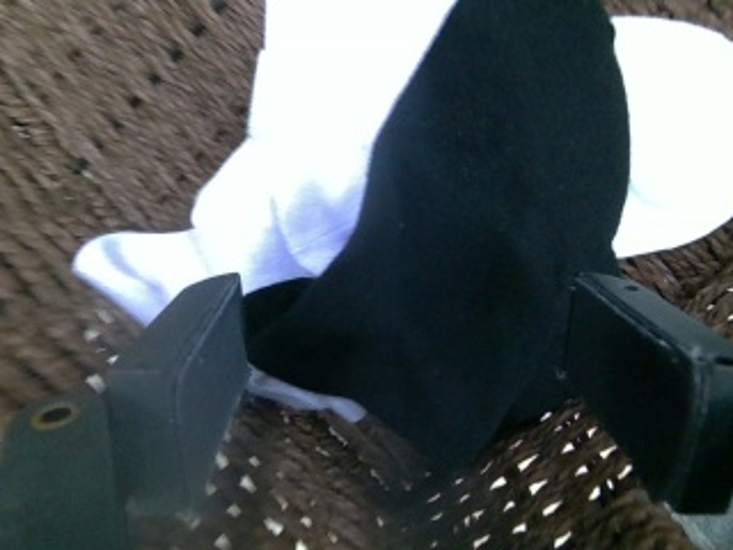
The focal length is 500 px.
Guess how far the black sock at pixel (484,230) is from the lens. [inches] 5.3
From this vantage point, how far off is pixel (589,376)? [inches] 3.6
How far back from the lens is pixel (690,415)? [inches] 2.6
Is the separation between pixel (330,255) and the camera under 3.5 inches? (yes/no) no
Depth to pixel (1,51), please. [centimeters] 16.9
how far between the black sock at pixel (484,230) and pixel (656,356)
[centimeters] 6.7
